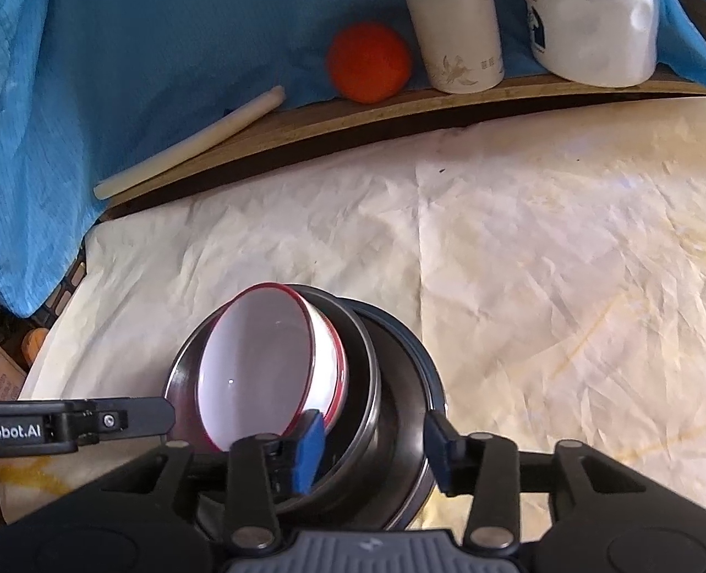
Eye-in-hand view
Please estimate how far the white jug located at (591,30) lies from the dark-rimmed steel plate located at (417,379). 270 mm
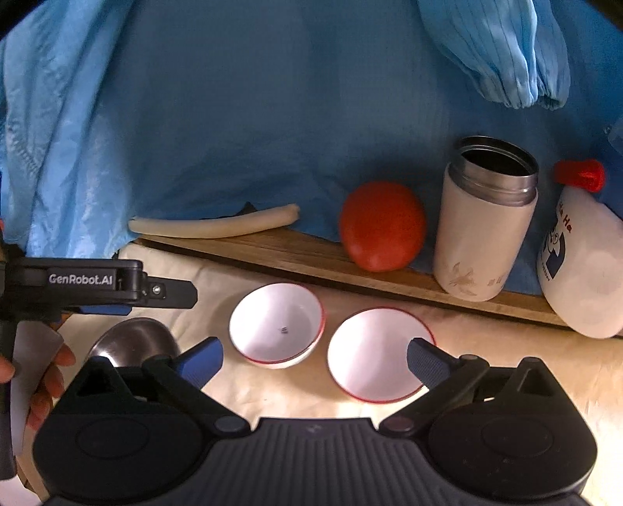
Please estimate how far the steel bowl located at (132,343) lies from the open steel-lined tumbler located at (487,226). 317 mm
